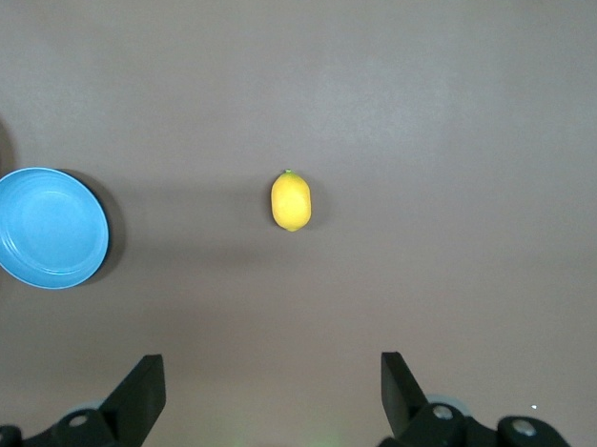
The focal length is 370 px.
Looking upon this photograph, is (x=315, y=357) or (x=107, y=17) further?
(x=315, y=357)

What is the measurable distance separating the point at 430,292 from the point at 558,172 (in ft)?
0.90

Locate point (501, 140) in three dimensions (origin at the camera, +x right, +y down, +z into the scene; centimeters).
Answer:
(31.4, -12.9, 56.9)

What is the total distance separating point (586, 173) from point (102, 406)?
0.71m

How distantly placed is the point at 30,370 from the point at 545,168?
93.9cm

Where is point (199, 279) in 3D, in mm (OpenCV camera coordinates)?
(-165, 94, 617)

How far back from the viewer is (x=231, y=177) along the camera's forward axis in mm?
584

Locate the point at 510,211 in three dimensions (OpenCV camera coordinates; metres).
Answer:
(0.341, -0.020, 0.590)

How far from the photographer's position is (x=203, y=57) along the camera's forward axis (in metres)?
0.55

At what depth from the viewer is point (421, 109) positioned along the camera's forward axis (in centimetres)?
56.0

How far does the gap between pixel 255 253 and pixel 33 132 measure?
0.39m

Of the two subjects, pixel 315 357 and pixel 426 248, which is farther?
pixel 315 357

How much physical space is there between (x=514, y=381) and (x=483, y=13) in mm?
610

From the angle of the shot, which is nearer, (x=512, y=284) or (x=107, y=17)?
(x=107, y=17)

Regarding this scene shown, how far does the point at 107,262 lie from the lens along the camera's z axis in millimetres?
611

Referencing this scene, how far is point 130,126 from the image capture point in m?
0.57

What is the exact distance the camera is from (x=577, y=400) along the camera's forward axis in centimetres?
65.8

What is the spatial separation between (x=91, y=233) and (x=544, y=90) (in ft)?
2.42

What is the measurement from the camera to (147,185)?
23.07 inches

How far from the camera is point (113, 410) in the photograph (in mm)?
113

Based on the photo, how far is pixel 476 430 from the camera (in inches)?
4.04
